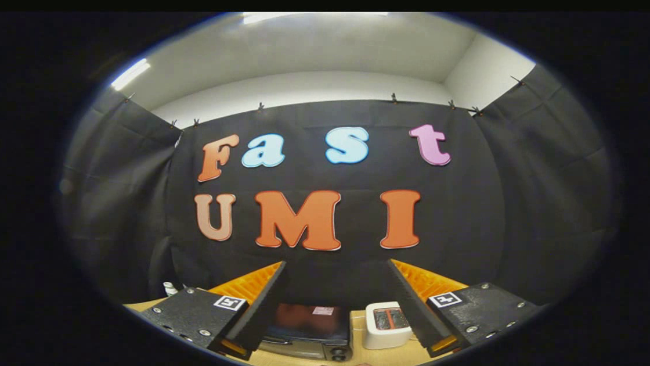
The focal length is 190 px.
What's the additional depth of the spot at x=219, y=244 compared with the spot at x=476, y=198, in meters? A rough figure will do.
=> 0.14 m behind.
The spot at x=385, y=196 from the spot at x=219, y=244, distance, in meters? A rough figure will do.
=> 0.95 m
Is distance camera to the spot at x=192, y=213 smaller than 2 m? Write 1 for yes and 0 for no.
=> 1
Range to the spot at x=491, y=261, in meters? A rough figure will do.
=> The camera is 0.64 m from the spot at x=491, y=261.
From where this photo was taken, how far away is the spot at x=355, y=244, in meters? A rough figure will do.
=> 0.80 m or so.
